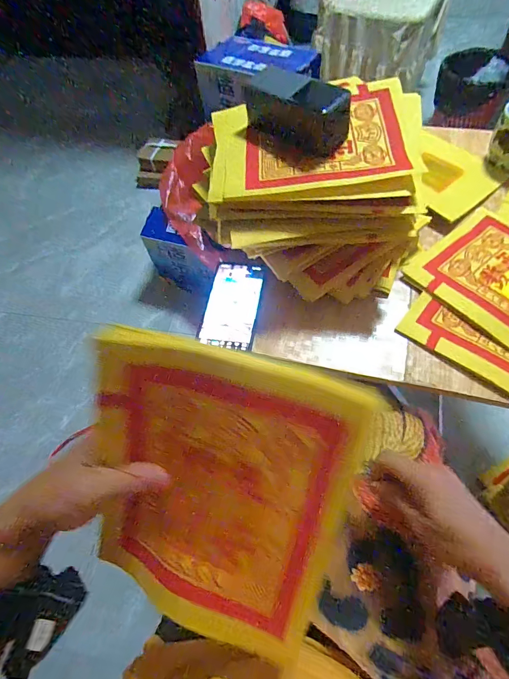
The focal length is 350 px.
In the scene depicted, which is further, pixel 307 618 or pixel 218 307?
pixel 218 307

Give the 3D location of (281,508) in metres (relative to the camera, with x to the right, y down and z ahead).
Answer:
(0.032, 0.198, 0.413)

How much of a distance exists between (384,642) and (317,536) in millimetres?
110

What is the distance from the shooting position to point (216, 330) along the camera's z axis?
47.5 cm

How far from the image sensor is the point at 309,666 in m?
0.328

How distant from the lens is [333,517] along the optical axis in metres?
0.416

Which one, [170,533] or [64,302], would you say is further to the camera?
[170,533]

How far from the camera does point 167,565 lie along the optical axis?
1.130 feet

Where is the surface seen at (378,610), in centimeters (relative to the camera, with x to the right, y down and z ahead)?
(12.9, 28.3, 36.7)

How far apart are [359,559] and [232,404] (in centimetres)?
22.4

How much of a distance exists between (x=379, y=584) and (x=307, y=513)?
3.92 inches

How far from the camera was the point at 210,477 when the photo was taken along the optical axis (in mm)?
391

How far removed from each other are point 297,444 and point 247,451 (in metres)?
0.066

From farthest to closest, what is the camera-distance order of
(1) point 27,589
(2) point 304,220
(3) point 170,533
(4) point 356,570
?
(2) point 304,220 > (4) point 356,570 > (3) point 170,533 > (1) point 27,589

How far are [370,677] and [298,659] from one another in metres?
0.066

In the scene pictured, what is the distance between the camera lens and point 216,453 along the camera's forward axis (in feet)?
1.310

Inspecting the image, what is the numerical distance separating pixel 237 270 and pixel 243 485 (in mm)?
297

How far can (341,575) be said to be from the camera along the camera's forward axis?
1.273 feet

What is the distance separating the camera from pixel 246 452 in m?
0.419

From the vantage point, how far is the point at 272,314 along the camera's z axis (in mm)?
490

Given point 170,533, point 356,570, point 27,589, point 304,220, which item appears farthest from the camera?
point 304,220

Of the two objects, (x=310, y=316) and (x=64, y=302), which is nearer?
(x=64, y=302)

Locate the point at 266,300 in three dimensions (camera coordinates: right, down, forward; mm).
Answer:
(16, -54, 489)
